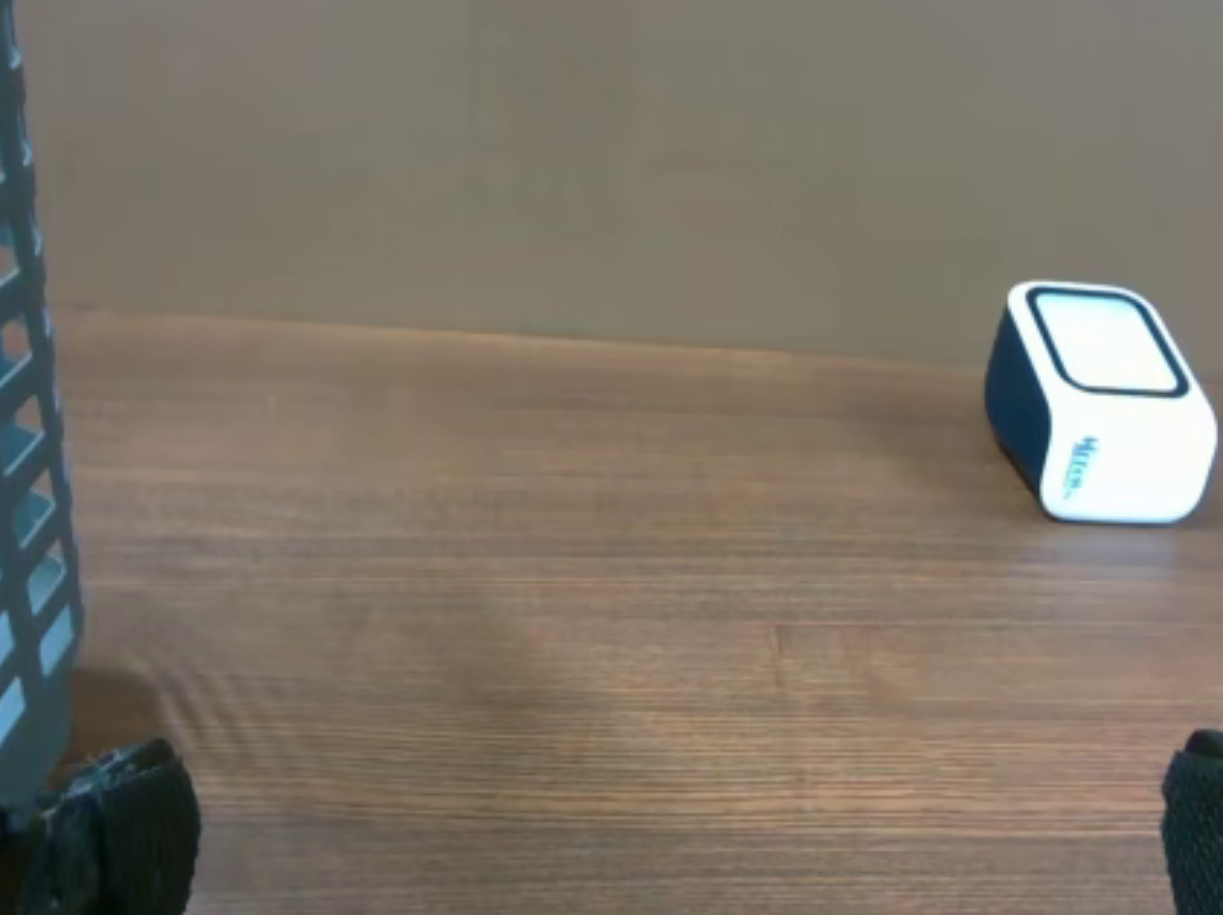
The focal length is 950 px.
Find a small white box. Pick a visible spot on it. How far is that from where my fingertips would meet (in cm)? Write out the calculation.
Where the fingertips would meet: pixel (677, 789), depth: about 9.5 cm
Small white box: pixel (1099, 411), depth: about 46.2 cm
Ahead = object depth - fingertip depth = 46.2 - 9.5 = 36.7 cm
Right of the fingertips: about 20.3 cm
Down from the fingertips: about -5.6 cm
Straight-line distance = sqrt(ahead^2 + right^2 + down^2) = sqrt(36.7^2 + 20.3^2 + (-5.6)^2) = 42.3 cm
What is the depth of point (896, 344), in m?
0.639
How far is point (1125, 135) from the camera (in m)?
0.576
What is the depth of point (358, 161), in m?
0.559
